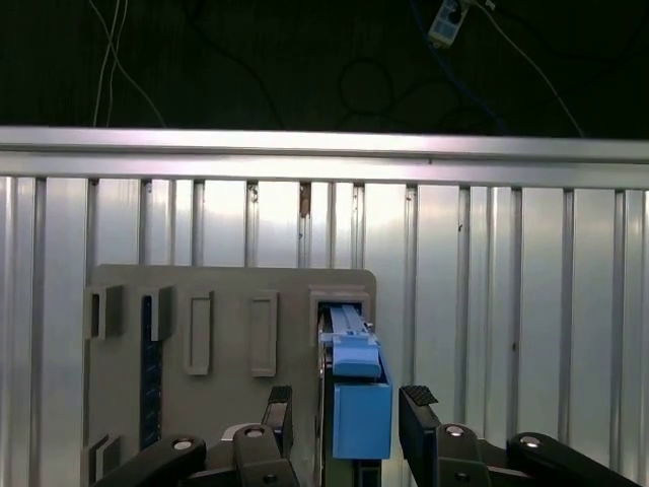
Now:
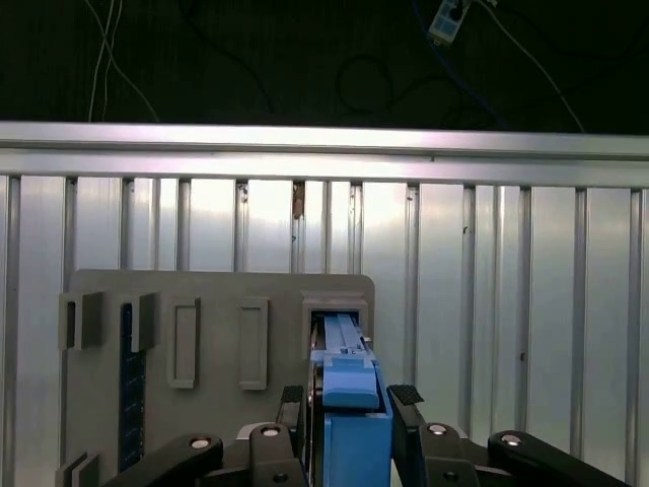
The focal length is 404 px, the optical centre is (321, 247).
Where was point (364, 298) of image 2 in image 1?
[366, 291]
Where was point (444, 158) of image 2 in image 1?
[441, 161]
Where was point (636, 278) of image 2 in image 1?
[620, 273]
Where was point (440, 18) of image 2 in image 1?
[439, 21]
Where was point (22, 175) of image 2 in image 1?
[47, 176]
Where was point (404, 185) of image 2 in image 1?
[403, 186]
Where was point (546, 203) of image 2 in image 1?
[536, 203]
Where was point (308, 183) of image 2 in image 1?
[314, 184]
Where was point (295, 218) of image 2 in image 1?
[302, 217]
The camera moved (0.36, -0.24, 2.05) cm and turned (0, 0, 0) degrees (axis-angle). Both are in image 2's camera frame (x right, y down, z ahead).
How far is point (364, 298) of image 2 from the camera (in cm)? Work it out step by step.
In image 1: (366, 291)
Lens distortion: small
With the camera's turn undone = (366, 291) rotated by (0, 0, 0) degrees = (366, 291)
Shift in y = 291 - 298 = -7 px, too small to triangulate
Estimated depth ≈ 27.2 cm
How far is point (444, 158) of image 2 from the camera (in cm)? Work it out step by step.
In image 1: (441, 161)
Lens distortion: small
With the camera's turn undone = (441, 161) rotated by (0, 0, 0) degrees = (441, 161)
Shift in x = 441 - 444 = -3 px, too small to triangulate
Estimated depth ≈ 28.3 cm
